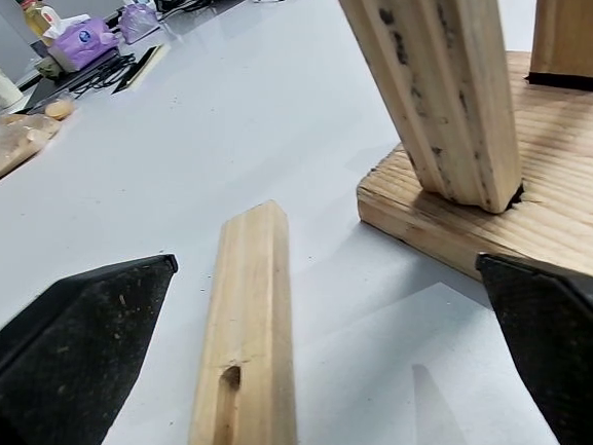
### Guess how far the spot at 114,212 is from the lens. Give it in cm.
The camera is 28.0 centimetres from the spot at 114,212.

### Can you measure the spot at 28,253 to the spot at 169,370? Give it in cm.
That's roughly 22.3 centimetres.

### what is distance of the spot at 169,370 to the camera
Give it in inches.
Somewhere near 5.8 inches.

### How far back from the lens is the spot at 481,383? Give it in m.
It's 0.099 metres away.

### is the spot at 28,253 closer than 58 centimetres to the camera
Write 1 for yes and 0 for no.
1

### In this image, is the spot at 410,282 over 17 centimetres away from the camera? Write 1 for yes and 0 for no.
0

